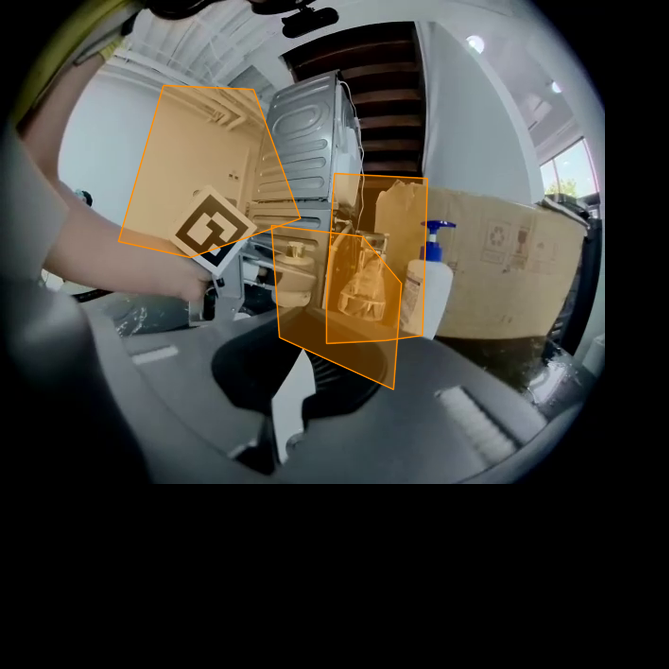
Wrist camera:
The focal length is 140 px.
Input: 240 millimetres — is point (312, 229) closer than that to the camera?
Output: Nope.
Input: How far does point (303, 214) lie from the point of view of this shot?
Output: It's roughly 614 millimetres from the lens.
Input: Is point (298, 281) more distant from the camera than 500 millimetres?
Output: Nope.
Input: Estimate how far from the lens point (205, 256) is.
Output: Depth: 119 millimetres.
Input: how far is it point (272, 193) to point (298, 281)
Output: It's about 609 millimetres.
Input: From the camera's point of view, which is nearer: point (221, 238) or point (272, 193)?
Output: Point (221, 238) is closest.
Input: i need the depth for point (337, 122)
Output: Maybe 555 millimetres.
